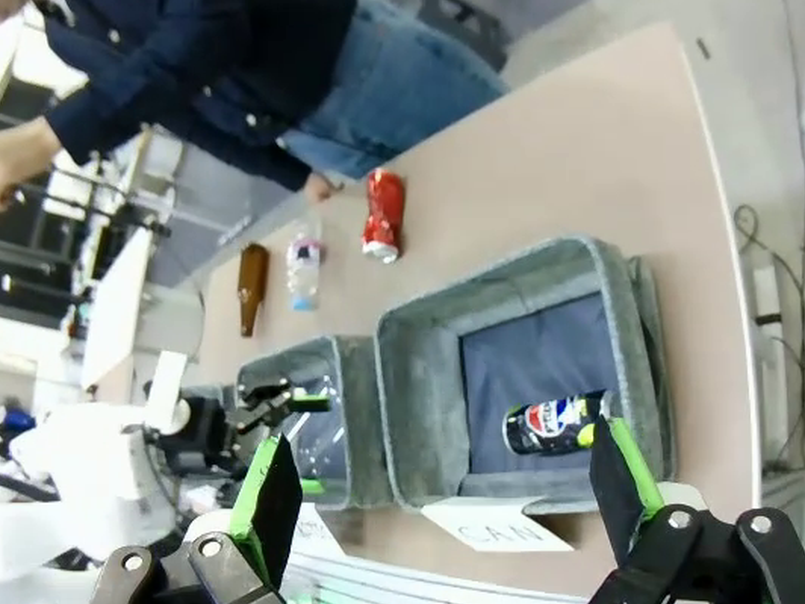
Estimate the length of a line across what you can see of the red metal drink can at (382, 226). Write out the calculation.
Real span ≈ 13.3 cm
Endpoints: (380, 259), (387, 170)
Span in pixels = √((387 - 380)² + (259 - 170)²) = 89 px
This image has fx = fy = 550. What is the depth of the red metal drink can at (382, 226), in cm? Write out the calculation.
Distance = focal length × real span / span in pixels = 550 × 13.3 / 89 = 82.2 cm
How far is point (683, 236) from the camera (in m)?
0.477
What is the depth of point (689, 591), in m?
0.092
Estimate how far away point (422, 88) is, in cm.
91.1
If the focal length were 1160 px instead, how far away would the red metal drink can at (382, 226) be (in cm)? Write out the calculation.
Distance = focal length × real span / span in pixels = 1160 × 13.3 / 89 = 173.3 cm
